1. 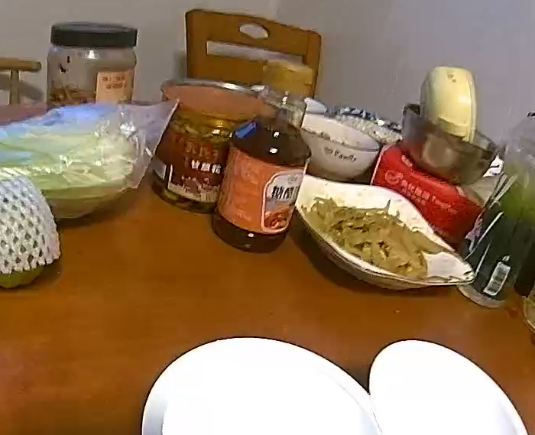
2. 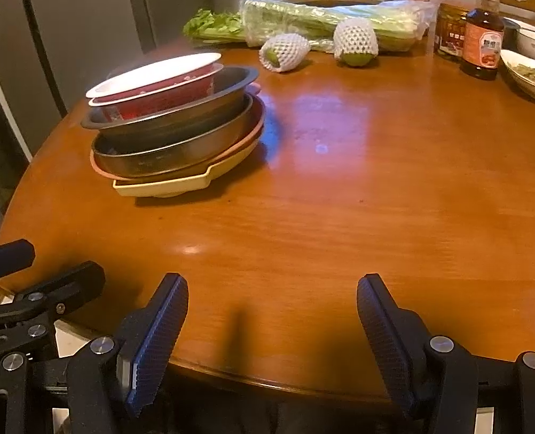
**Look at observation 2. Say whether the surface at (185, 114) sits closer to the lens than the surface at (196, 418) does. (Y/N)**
Y

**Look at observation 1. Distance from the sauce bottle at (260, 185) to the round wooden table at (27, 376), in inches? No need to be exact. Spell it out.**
eight inches

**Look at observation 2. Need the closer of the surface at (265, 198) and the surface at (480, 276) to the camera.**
the surface at (480, 276)

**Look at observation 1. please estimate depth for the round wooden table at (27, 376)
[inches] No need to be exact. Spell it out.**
eight inches

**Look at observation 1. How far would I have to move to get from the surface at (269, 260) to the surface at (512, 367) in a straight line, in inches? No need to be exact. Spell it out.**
nine inches

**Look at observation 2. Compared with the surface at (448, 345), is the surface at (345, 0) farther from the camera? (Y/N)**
Y

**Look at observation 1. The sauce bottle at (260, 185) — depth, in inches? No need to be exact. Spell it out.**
fourteen inches

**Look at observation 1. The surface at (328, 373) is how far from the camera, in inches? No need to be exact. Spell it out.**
eight inches

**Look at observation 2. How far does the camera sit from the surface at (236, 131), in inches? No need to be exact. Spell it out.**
nine inches

